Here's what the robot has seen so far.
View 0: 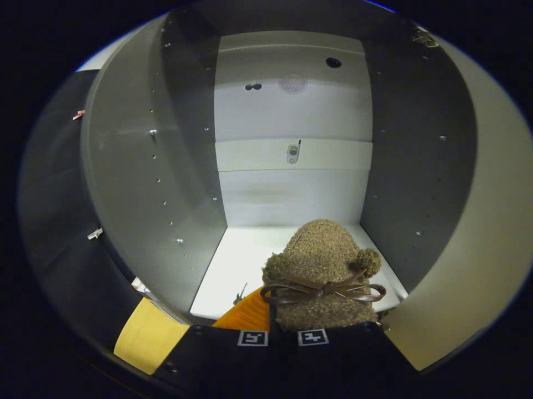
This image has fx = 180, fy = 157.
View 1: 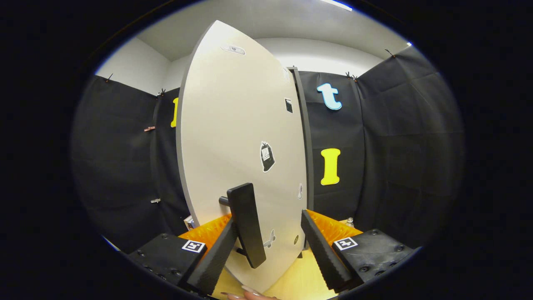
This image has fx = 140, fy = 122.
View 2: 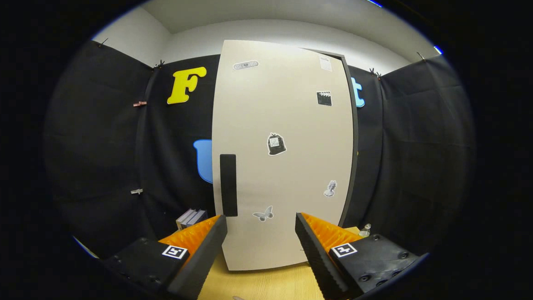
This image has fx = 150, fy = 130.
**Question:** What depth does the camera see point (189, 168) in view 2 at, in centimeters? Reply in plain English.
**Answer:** The depth is 86.0 cm.

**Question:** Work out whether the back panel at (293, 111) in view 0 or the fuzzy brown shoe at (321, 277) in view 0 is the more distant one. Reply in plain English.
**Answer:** I'd go with the back panel.

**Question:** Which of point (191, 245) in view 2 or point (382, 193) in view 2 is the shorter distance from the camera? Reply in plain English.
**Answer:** Point (191, 245) in view 2 is nearer.

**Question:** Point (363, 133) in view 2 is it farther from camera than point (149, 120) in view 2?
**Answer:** yep

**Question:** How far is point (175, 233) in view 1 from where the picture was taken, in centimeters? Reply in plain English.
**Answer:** 83.9 cm or so.

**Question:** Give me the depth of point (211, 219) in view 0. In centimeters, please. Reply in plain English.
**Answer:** Somewhere near 35.4 cm.

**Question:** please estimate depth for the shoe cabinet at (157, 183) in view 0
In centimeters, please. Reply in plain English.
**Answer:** Roughly 19.0 cm from the viewpoint.

